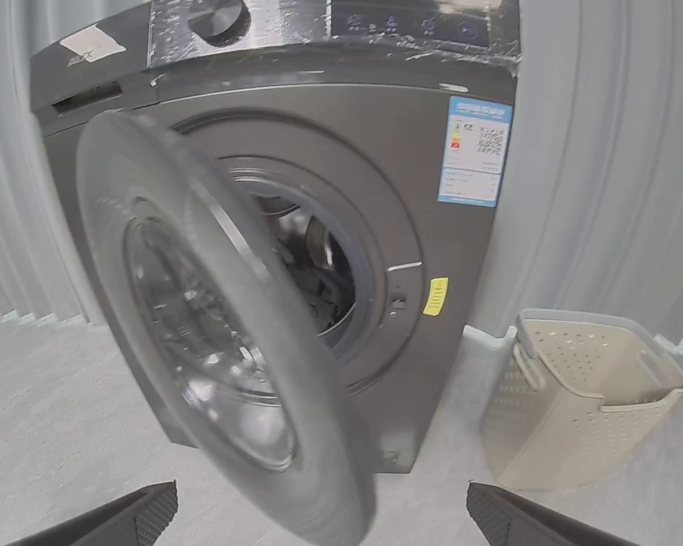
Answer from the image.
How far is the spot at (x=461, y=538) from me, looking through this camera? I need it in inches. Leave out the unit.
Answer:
18.8
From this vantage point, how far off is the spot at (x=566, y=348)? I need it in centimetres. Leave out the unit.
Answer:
66.3
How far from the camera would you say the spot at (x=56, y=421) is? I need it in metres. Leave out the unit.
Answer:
0.644
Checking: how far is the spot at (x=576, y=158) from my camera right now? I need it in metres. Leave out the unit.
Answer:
0.809
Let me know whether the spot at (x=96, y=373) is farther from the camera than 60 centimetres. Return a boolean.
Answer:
true
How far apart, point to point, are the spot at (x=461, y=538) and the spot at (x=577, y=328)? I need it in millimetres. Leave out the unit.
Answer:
542
